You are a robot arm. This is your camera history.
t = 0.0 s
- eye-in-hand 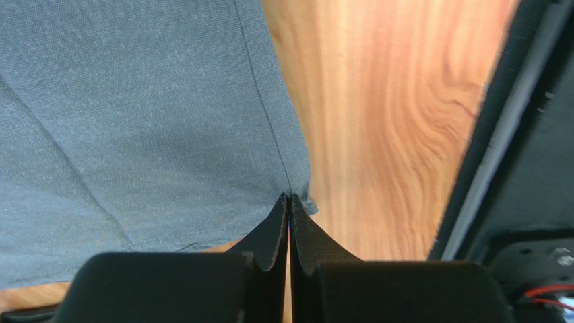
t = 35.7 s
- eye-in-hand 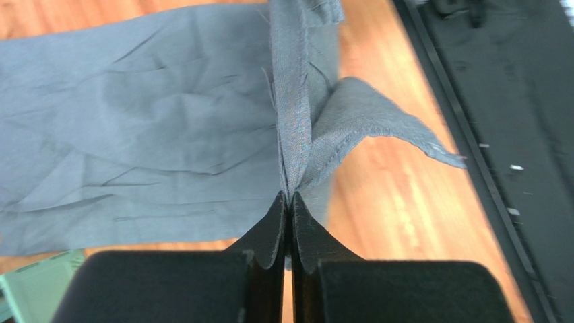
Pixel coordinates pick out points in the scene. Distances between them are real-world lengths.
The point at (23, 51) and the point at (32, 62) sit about 0.7 inches from each other.
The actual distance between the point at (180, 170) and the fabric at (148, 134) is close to 2.1 inches.
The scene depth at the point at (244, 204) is 12.7 inches.
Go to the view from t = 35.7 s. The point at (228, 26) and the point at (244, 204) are 7.9 inches apart.
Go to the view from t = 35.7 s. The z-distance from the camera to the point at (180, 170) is 13.3 inches.
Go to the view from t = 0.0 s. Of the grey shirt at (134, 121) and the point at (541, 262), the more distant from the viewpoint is the point at (541, 262).
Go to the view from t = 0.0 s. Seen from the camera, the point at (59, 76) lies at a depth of 4.2 inches.
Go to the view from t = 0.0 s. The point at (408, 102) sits 4.6 inches from the camera.
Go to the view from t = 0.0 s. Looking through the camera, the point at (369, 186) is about 5.8 inches away.
